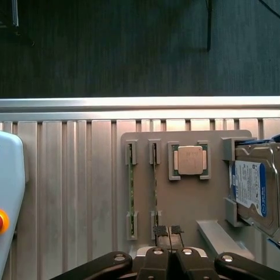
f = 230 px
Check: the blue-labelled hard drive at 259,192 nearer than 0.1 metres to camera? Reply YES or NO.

NO

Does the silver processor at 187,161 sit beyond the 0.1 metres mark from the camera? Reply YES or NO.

YES

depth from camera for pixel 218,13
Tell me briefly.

1.26 metres.

